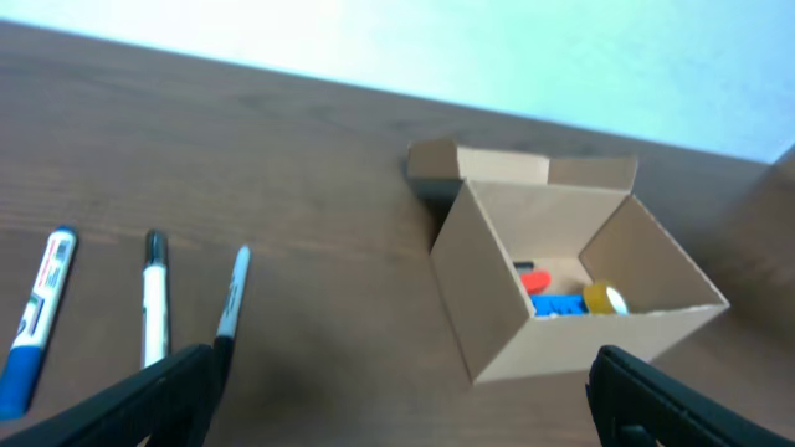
> If only the right half of the picture were kept, would the blue-capped marker seen at x=22, y=364 be cropped out?
yes
> If a cursor moved straight across the picture from left to right, would it pass the blue-capped marker seen at x=22, y=364 before the white marker seen at x=155, y=268?
yes
> If a curtain were drawn across the photo starting from the right edge, would the white marker seen at x=155, y=268 be hidden before the centre is?
no
